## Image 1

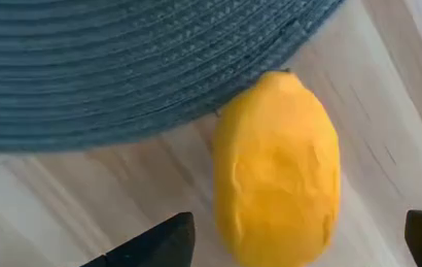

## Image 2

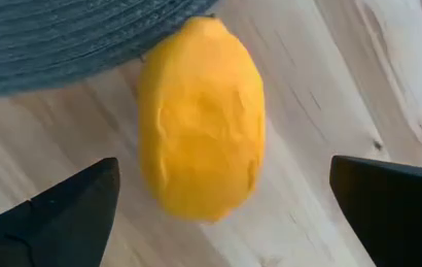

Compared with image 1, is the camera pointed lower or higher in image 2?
lower

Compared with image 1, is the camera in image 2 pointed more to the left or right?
right

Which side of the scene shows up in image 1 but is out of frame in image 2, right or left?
left

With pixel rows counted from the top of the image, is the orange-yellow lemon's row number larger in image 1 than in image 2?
yes

